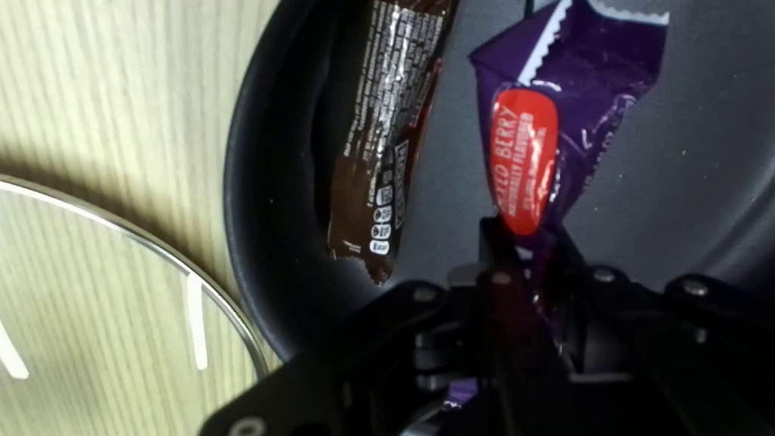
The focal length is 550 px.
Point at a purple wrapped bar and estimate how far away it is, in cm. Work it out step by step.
Pixel: (574, 72)
Opposite edges: (474, 73), (604, 150)
Apparent span = √((604 - 474)² + (150 - 73)²) = 151 px
True span ≈ 3.8 cm
Distance from the camera = focal length · true span / apparent span = 550 · 3.8 / 151 = 13.8 cm
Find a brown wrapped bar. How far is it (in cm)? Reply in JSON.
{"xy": [391, 118], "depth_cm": 19.9}
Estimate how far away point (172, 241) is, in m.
0.258
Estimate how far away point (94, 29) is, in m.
0.204
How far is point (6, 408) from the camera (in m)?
0.311
